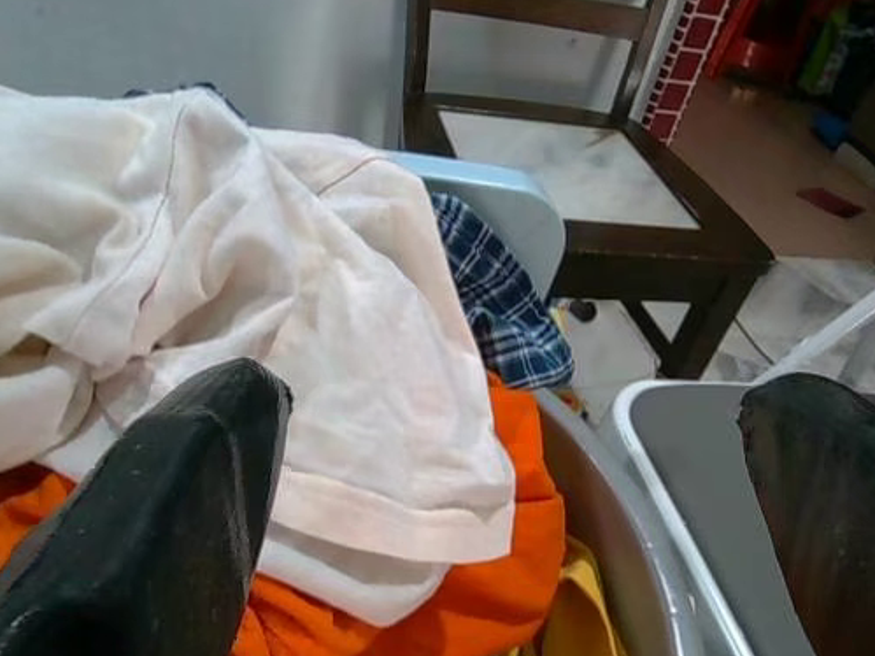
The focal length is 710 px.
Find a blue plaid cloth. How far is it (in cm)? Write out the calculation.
Location: (523, 348)
Endpoints: (433, 195), (545, 386)
Apparent size = √((545 − 433)² + (386 − 195)²) = 221 px
Physical size ≈ 10.7 cm
Distance = focal length × physical size / apparent size = 710 × 10.7 / 221 = 34.4 cm
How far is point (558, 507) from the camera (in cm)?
29.3
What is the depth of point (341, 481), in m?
0.181
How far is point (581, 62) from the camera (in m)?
1.092
